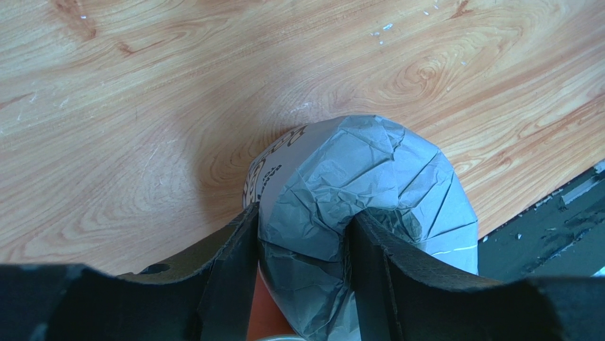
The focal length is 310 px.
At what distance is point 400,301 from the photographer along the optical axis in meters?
0.072

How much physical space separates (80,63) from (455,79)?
0.278 metres

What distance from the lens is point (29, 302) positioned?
0.031 metres

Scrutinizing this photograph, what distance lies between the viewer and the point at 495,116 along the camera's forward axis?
0.282 m

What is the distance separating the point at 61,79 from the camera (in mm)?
181

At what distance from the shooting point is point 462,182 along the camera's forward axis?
28.0 cm

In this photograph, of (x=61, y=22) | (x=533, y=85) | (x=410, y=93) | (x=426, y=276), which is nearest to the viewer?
(x=426, y=276)

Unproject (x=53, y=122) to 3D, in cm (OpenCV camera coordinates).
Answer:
(-15.2, -3.0, 18.2)

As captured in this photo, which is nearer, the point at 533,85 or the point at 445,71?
the point at 445,71

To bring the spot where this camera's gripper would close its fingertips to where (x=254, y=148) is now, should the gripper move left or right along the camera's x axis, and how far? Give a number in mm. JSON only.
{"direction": "left", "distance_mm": 37}

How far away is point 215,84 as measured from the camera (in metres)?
0.207

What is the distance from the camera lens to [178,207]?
20.9 cm

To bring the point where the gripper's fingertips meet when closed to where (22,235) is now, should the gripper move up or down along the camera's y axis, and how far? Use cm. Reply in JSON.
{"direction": "down", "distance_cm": 1.9}

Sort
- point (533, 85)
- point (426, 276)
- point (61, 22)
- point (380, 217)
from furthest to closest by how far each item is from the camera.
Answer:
point (533, 85) → point (61, 22) → point (380, 217) → point (426, 276)

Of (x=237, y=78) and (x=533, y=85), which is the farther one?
(x=533, y=85)

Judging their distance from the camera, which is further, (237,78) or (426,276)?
(237,78)

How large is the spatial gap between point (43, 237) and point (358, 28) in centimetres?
25.5

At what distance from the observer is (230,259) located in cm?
8.3

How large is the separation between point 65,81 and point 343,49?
0.602 ft

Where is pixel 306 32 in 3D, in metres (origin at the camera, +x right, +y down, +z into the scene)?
(-0.001, -0.102, 0.221)

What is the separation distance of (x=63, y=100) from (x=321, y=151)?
167mm

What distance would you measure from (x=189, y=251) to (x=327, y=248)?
54 mm

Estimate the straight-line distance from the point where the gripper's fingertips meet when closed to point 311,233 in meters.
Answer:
0.029

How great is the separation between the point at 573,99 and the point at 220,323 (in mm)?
392

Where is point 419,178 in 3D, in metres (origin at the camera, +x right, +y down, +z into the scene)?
(0.048, 0.002, 0.129)

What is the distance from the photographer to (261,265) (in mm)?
128

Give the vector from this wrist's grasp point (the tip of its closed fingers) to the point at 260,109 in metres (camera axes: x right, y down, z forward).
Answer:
(-0.032, -0.064, 0.069)
